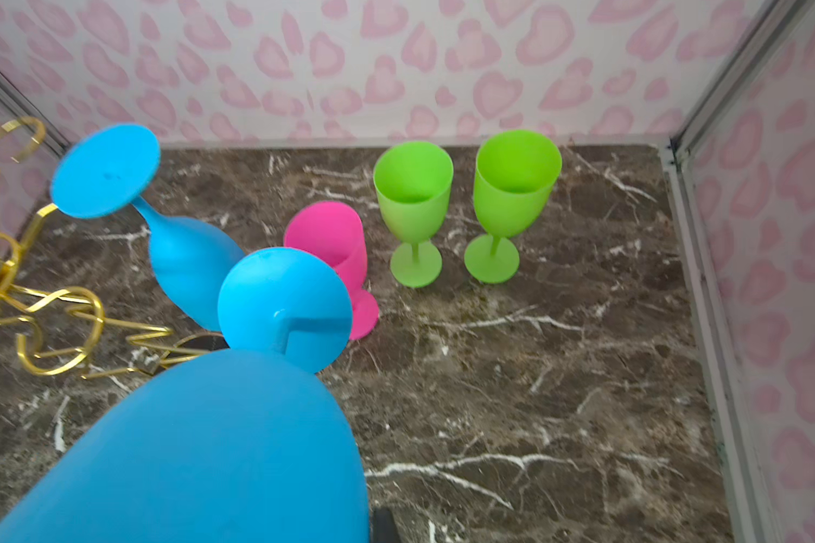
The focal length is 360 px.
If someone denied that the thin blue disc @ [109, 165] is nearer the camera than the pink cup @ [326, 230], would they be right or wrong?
wrong
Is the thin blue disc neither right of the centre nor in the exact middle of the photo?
yes
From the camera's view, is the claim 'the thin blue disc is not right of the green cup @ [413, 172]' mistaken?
no
